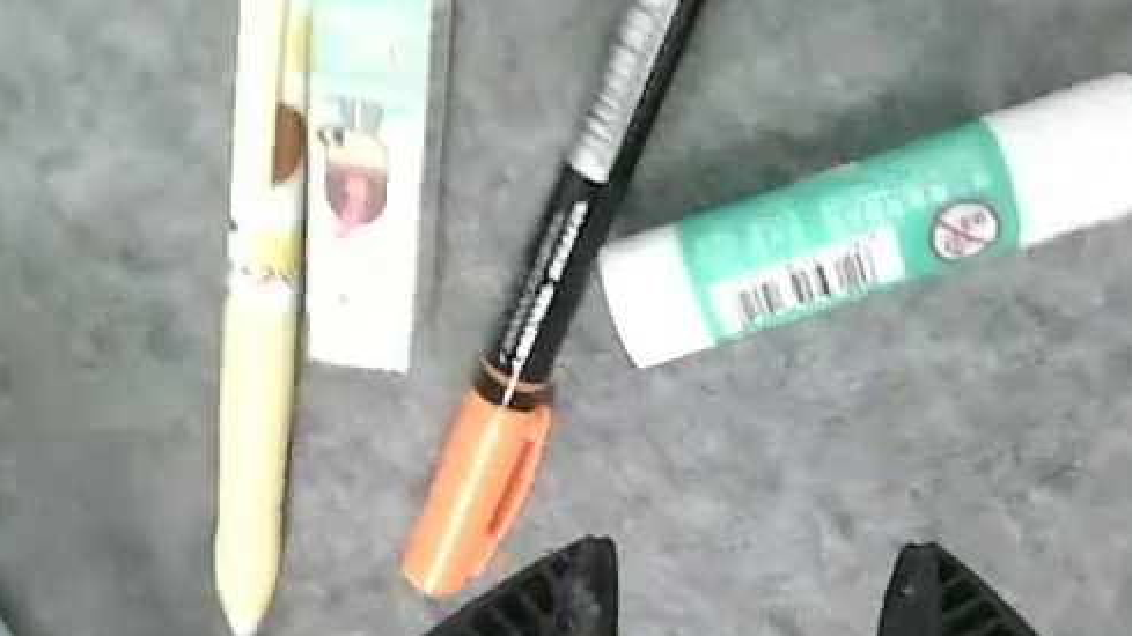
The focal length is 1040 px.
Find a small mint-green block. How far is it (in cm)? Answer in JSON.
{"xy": [376, 153], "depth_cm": 14.7}
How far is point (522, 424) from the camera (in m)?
0.171
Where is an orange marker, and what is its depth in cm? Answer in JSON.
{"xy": [579, 243], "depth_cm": 16.1}
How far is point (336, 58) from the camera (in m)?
0.142
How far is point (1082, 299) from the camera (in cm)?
17.2
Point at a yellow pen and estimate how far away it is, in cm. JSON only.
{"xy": [262, 243], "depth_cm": 15.9}
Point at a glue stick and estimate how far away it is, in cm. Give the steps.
Location: (880, 223)
Opposite edges: (865, 157), (905, 278)
Apparent size = √((905 - 865)² + (278 - 157)²) = 127 px
Actual size ≈ 1.8 cm
Depth = focal length · actual size / apparent size = 1040 · 1.8 / 127 = 14.7 cm
